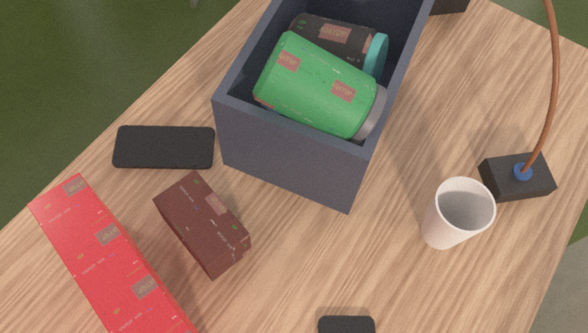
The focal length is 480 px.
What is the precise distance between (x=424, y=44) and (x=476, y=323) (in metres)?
0.468

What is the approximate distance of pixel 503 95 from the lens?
0.797 meters

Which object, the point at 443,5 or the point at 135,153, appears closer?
the point at 135,153

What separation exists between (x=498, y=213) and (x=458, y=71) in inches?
10.11

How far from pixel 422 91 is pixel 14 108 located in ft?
4.190

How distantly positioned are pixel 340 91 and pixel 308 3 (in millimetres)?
307

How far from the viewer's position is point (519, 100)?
31.22 inches

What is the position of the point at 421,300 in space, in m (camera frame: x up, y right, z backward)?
(-0.179, 0.169, -0.639)

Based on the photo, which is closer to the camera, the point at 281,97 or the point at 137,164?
the point at 281,97

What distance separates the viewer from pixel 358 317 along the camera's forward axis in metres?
0.618

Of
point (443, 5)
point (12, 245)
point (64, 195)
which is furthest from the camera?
point (443, 5)

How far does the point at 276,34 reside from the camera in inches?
26.53

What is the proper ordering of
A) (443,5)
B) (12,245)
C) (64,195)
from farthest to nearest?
(443,5) > (12,245) > (64,195)

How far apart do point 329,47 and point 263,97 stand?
15.8cm

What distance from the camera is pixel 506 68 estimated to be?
0.823 m

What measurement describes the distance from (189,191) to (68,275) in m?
0.198

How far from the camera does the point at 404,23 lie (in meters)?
0.729

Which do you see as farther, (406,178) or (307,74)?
(406,178)

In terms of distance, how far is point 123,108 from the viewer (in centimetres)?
149.8

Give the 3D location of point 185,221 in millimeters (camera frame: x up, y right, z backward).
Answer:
(-69, -136, -599)

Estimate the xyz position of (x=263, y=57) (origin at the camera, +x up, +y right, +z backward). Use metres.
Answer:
(0.150, -0.041, -0.659)

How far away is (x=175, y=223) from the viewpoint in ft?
1.961

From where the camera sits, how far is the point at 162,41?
5.325 feet
